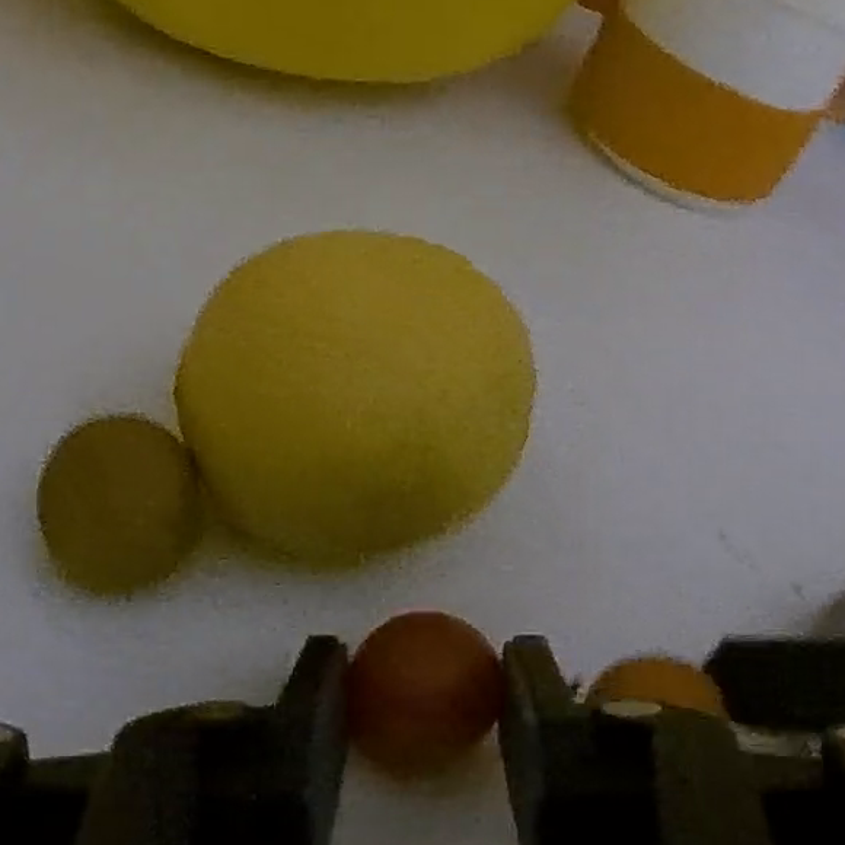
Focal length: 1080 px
Q: If a scanner bar swept this photo starting at its right side, which would it pass over sooner, the pale brown round fruit at column 118, row 500 or the small dark red round fruit at column 426, row 678?
A: The small dark red round fruit
Q: In the camera's view, which way would the small dark red round fruit at column 426, row 678 need to slide to line up with the pale brown round fruit at column 118, row 500: left or right?
A: Left
